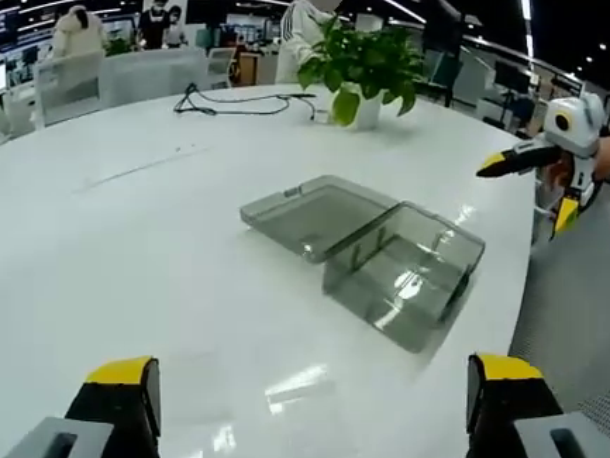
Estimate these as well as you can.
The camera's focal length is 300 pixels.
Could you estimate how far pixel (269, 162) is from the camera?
0.506 meters.
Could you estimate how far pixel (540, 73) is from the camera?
3.702 meters.
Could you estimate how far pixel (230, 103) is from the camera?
0.885 meters.
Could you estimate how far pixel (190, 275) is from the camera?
0.269 meters.
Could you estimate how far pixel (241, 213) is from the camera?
0.316 meters.
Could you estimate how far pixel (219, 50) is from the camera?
2.358 meters.
